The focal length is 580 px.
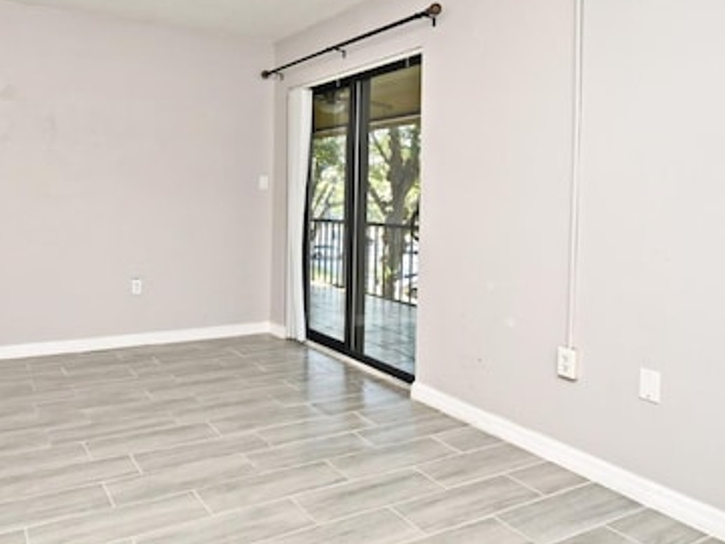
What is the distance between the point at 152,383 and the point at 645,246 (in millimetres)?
2697

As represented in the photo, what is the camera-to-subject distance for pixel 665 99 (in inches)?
93.6

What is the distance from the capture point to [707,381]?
2.38 m

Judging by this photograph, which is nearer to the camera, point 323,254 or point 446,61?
point 446,61

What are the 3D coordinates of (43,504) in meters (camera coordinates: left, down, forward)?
(1.20, 0.87, 2.07)

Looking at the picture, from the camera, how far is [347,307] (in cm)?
432

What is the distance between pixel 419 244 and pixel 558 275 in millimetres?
907

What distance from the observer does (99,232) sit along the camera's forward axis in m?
4.06

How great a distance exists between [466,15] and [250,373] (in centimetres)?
251

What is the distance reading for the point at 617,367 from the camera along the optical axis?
2638 millimetres

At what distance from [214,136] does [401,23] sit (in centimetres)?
186

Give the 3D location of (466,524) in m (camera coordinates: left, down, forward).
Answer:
(-0.34, 0.88, 2.27)

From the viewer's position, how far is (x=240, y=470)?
2491 mm

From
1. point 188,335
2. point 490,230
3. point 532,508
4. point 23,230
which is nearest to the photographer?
point 532,508

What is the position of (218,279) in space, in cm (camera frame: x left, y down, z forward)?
(121, 5, 468)

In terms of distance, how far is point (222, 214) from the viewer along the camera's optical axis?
4.65 meters

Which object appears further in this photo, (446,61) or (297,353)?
(297,353)

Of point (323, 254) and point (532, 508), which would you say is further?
point (323, 254)

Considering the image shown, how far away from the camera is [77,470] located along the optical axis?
2348 millimetres

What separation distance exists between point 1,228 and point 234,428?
7.45 ft

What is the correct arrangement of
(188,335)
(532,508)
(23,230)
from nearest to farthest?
(532,508) → (23,230) → (188,335)

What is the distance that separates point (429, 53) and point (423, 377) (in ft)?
6.16

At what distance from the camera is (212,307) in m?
4.67
